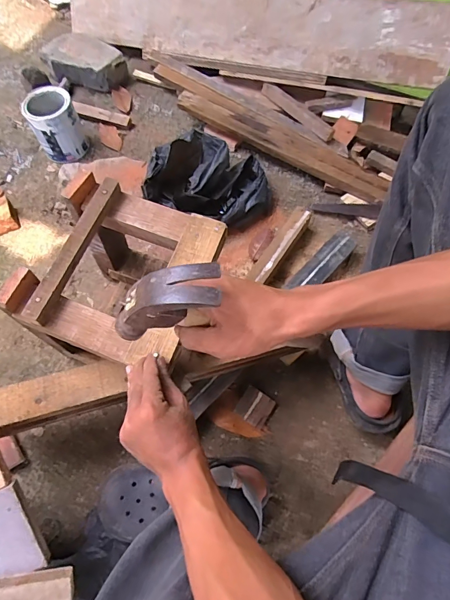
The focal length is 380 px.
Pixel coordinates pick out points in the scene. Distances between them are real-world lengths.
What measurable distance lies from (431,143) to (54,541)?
0.76 metres

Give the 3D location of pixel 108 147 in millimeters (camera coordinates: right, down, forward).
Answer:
(-289, -379, 926)

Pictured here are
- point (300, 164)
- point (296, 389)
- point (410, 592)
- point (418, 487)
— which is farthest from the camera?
point (300, 164)

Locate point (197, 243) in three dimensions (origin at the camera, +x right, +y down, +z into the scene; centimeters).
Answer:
(-3.9, -8.1, 53.5)

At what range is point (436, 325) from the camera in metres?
0.32

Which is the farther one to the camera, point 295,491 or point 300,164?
point 300,164

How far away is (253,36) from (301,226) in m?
0.55

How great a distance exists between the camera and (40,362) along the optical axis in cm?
71.3

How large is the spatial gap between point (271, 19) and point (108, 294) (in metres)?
0.79

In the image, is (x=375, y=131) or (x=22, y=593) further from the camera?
(x=375, y=131)

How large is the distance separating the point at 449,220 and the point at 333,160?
1.877 feet

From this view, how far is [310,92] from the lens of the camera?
94.3cm

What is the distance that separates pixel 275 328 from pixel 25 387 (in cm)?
41.3

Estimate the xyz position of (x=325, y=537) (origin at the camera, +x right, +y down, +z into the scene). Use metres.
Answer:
(0.091, 0.215, 0.344)

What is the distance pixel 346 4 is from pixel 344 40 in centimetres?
6.9

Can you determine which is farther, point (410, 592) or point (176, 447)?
point (176, 447)

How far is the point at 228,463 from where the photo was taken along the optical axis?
0.62m

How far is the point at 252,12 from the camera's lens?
0.93 meters

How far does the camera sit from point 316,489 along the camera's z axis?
65.5 centimetres

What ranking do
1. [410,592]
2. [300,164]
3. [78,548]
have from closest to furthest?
[410,592] < [78,548] < [300,164]

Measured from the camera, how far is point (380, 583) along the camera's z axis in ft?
0.94

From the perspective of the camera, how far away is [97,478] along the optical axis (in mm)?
642

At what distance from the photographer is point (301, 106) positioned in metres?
0.94
